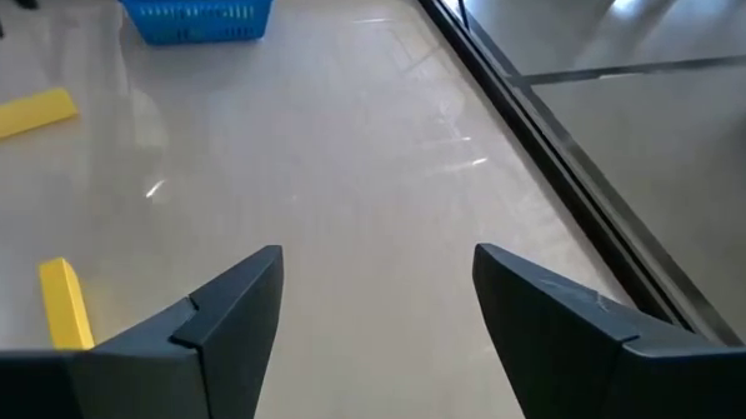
Would the hand remain short of the yellow block @ x=11, y=118 following a 40 cm forward move along its axis?
Answer: nope
What's the fingertip-to-target distance if the target is the blue bin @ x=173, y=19 (cm)? Roughly is fine.
Answer: around 40 cm
Is the yellow block @ x=11, y=118 sitting left or right of the fingertips?
Answer: left
